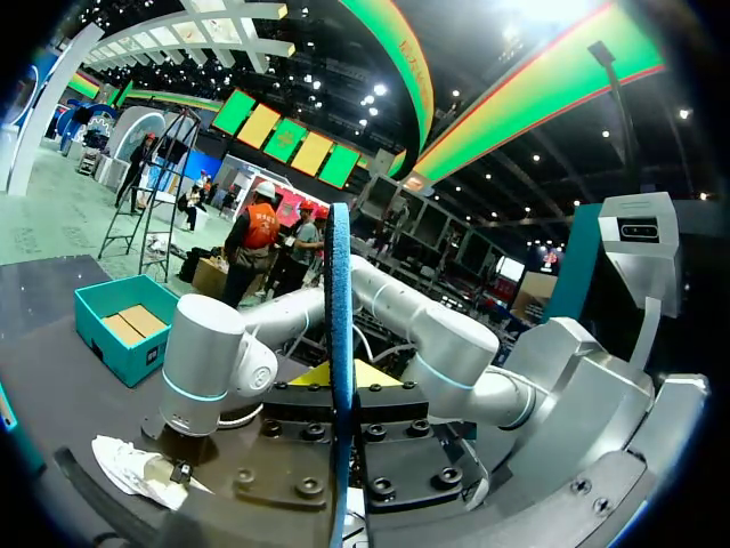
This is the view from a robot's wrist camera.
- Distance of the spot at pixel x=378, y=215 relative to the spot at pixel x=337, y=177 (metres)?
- 5.06 metres.
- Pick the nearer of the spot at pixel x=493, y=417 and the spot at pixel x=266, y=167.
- The spot at pixel x=493, y=417.
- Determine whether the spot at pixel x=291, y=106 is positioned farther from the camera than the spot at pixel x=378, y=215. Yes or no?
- Yes.
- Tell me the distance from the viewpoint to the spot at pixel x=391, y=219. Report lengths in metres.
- 2.31 metres.
